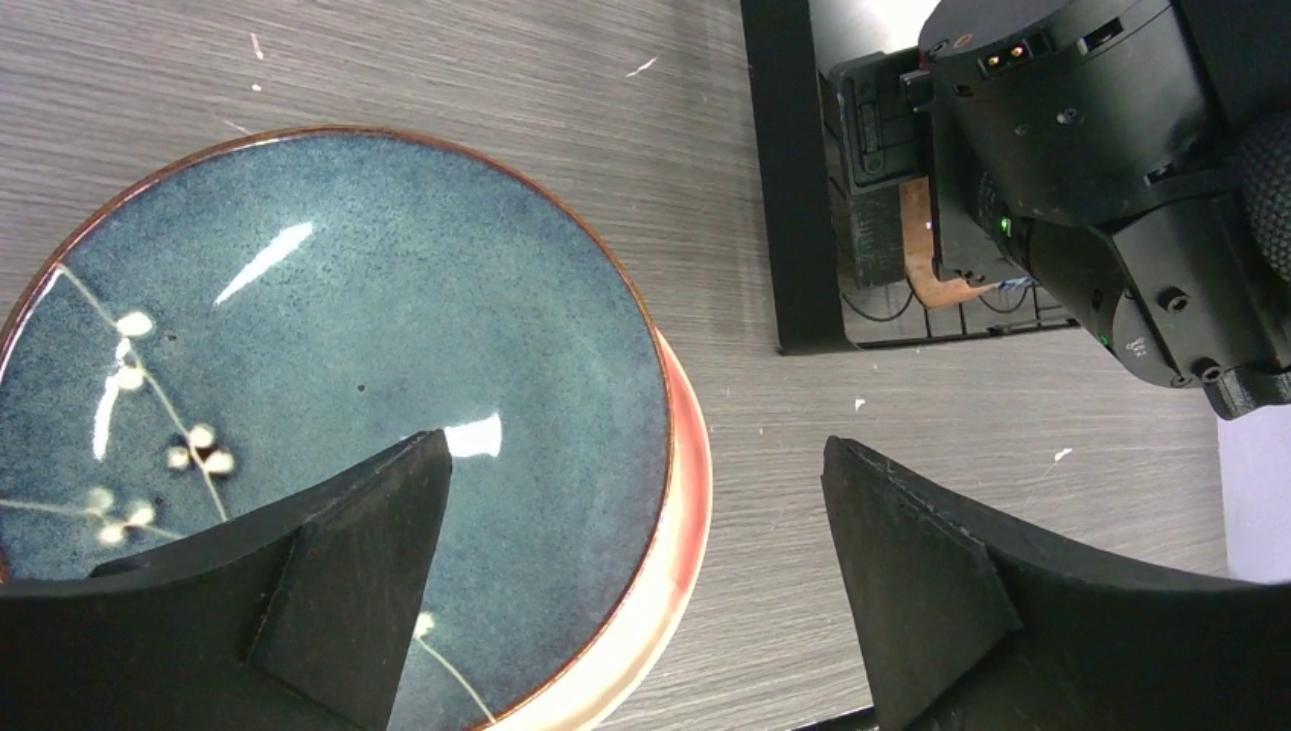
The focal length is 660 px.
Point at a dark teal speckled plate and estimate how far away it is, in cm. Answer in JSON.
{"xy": [334, 293], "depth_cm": 23.1}
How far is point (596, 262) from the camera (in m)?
0.257
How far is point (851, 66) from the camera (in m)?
0.245
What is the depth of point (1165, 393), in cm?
62.3
